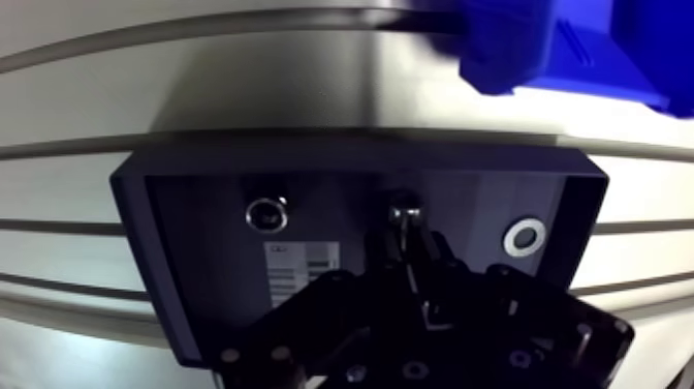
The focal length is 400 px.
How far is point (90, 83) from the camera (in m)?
0.153
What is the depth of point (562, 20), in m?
0.134
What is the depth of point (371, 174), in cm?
16.9
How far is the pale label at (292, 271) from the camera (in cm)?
20.3
